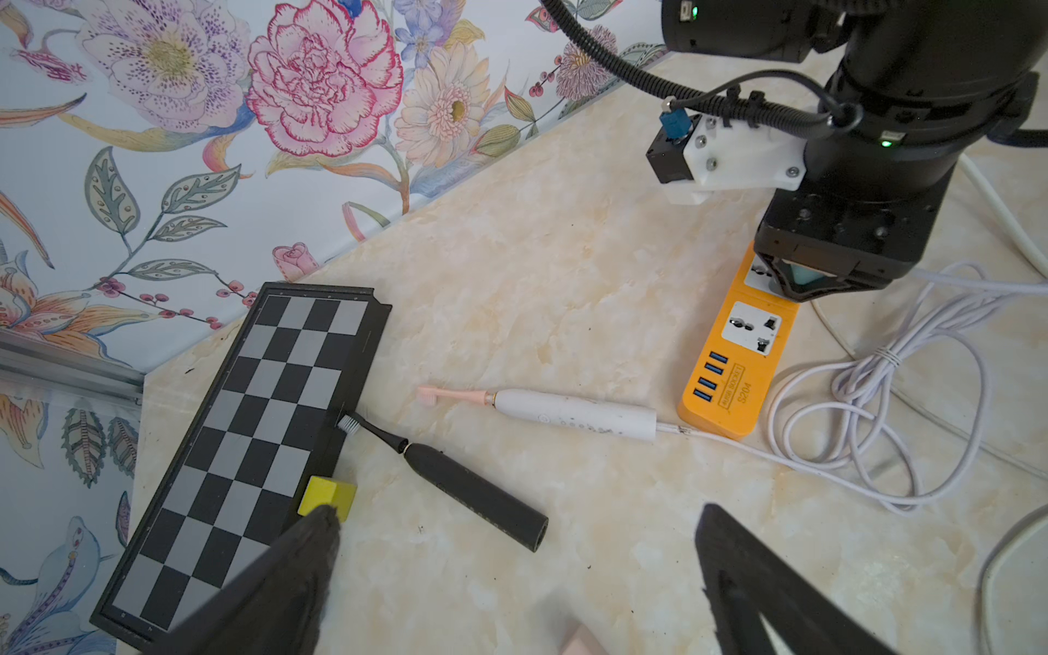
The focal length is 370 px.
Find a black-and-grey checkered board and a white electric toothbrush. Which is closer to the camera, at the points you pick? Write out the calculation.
Black-and-grey checkered board: at (227, 506), depth: about 32.3 cm
White electric toothbrush: at (602, 417), depth: about 29.0 cm
Depths: 29.0 < 32.3
Closer: white electric toothbrush
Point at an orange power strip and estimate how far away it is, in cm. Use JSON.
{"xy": [729, 383], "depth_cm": 26.9}
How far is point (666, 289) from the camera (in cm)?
34.6
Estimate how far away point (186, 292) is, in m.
0.455
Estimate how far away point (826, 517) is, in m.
0.248
